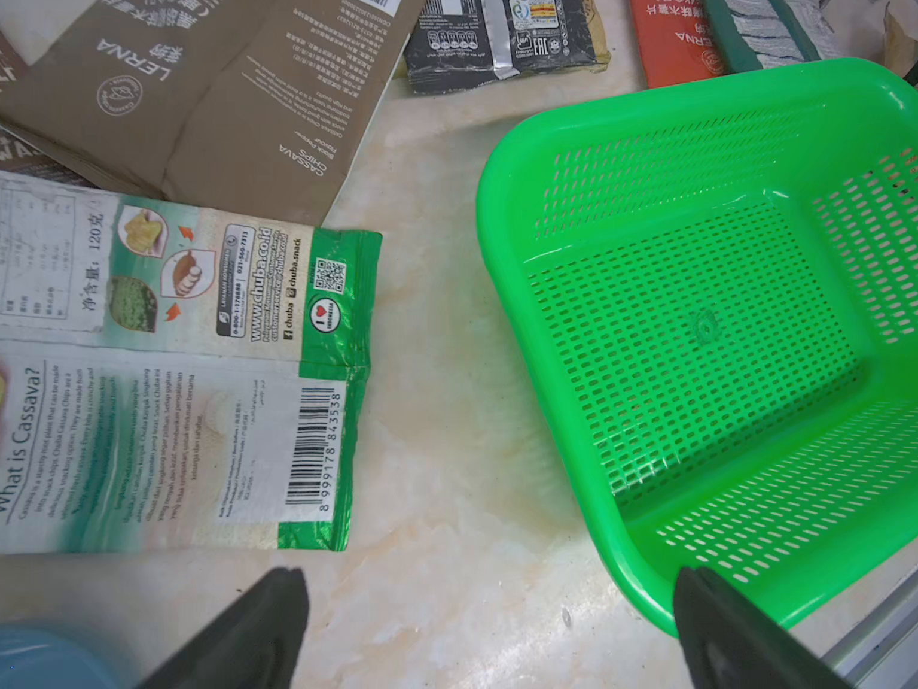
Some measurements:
Could you work out how far sideways the hand has to go to line up with the bright green basket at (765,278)?
[1] right by 0.24 m
[2] left by 0.24 m
-> 1
From where this photo was taken, how far away is the bright green basket?
[1] 0.66 m
[2] 0.17 m
[3] 0.34 m
-> 3
